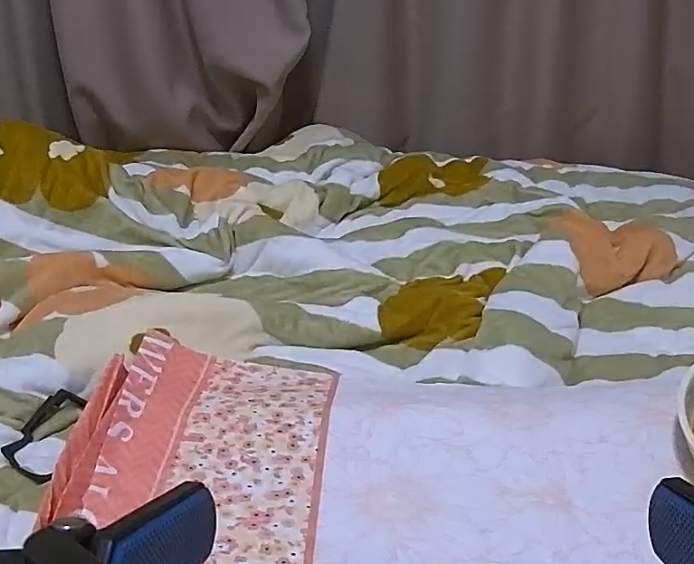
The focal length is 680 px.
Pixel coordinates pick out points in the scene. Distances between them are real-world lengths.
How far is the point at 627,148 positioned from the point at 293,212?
881 millimetres

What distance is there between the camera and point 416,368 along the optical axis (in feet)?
2.697

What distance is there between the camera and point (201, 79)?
1464 mm

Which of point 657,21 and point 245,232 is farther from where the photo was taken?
point 657,21

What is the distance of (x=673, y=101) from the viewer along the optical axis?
1.491m

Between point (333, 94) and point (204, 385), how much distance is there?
1098 millimetres

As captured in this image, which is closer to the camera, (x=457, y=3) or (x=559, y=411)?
(x=559, y=411)

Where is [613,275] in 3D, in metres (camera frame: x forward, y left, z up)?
(1.004, -0.416, 0.014)

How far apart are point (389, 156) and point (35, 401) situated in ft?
2.918

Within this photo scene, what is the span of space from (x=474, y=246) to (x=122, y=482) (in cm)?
75.6

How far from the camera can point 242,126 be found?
151.8cm

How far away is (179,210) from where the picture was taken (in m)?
1.151

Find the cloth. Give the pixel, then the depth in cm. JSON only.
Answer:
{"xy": [468, 517], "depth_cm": 41.5}

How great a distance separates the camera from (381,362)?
87.9cm

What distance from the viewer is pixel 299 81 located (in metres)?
1.501

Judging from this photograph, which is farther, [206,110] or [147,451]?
[206,110]

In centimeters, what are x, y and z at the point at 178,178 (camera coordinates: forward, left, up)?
(122.0, 31.3, 19.2)

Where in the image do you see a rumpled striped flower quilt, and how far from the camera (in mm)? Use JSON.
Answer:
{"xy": [285, 262], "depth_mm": 1051}

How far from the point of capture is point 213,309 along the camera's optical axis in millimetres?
909
